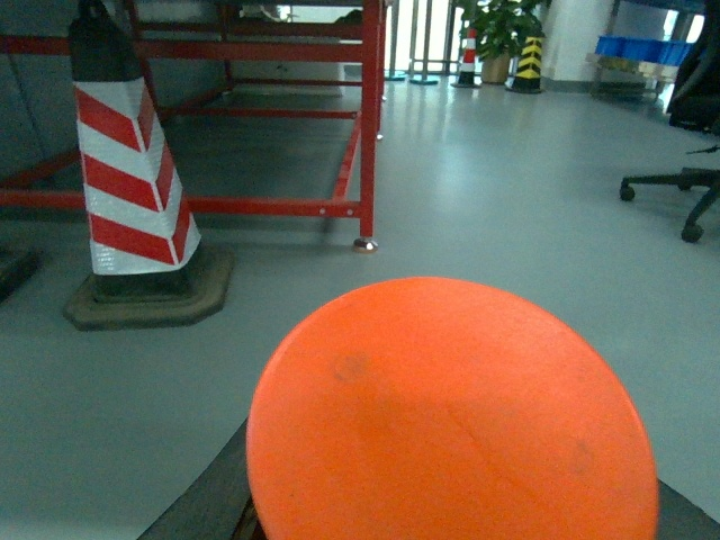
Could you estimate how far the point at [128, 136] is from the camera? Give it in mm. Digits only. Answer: 937
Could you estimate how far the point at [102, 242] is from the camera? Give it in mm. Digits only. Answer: 1018
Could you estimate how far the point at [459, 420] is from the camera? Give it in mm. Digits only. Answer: 70
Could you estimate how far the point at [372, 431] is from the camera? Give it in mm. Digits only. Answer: 70
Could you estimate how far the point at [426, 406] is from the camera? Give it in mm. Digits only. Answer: 71
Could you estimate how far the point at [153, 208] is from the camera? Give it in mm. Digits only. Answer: 1004
